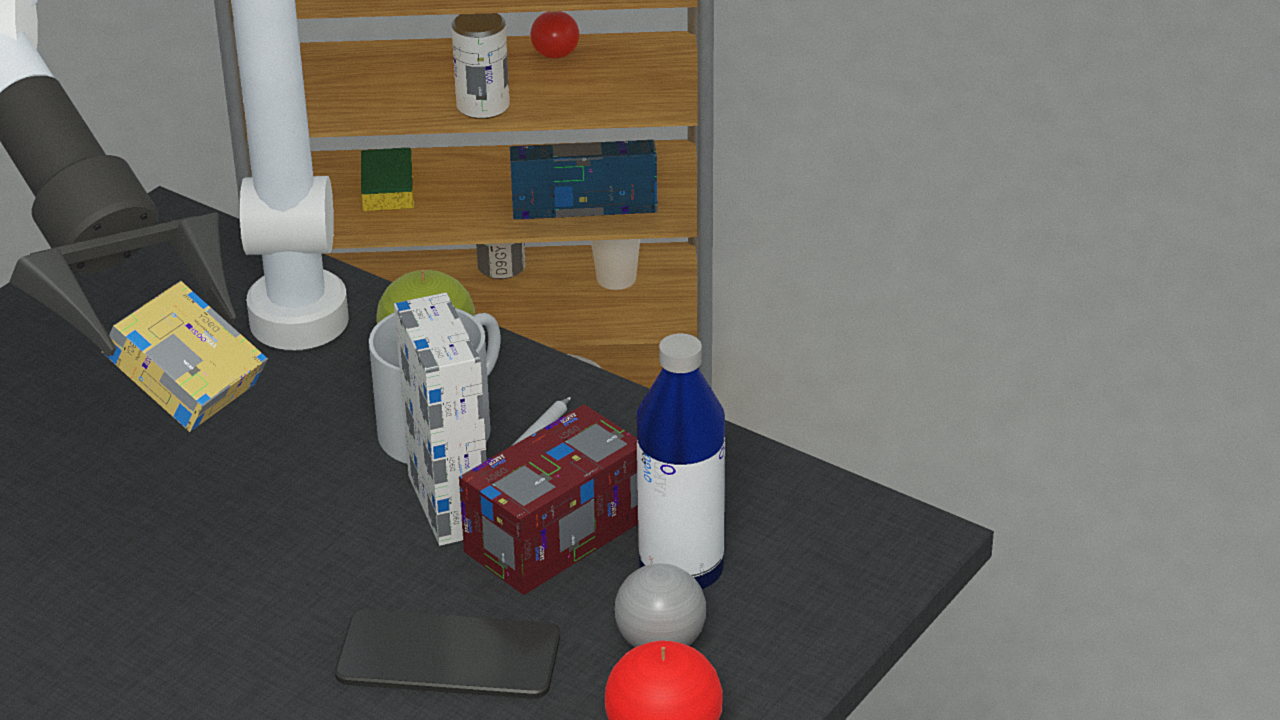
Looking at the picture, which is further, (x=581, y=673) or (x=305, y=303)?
(x=305, y=303)

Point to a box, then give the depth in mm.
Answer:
[550, 499], 1903 mm

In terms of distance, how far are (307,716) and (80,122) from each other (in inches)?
18.23

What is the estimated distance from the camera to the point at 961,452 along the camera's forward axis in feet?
11.313

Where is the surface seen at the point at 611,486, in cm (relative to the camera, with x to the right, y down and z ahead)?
(-2.2, 9.6, 194.9)

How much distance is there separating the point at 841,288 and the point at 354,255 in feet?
2.372

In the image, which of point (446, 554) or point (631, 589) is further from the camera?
point (446, 554)

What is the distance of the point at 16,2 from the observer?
5.453 ft

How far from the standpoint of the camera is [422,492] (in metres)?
2.001

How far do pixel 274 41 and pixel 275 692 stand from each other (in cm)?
52.0

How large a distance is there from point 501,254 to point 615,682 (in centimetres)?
173.3

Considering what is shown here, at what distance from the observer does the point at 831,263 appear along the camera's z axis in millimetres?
3812

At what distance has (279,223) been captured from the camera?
6.951ft

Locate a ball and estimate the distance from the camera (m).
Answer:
[660,606], 1.835 m

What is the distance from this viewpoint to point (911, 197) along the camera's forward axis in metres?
3.953

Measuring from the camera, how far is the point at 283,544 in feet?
6.504

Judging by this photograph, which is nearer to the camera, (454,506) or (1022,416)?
(454,506)

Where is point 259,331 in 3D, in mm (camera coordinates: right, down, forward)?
(-323, -24, 2183)

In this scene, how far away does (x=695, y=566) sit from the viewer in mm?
1918
